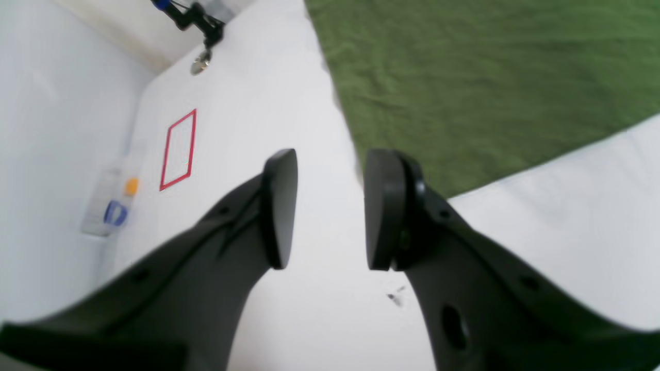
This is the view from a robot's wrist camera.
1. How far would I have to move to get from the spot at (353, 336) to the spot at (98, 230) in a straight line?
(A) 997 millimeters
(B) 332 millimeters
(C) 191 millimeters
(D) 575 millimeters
D
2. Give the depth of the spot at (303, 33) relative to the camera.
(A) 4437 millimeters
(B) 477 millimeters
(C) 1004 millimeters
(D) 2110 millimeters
B
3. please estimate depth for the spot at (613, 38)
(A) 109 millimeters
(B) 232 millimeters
B
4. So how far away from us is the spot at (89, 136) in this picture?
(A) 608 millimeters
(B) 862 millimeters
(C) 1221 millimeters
A
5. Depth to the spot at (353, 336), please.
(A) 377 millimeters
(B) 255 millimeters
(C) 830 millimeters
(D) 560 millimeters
B
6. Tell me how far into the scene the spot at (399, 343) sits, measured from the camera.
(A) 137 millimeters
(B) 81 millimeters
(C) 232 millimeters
C
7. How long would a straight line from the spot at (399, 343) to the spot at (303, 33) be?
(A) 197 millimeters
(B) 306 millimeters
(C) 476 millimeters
C
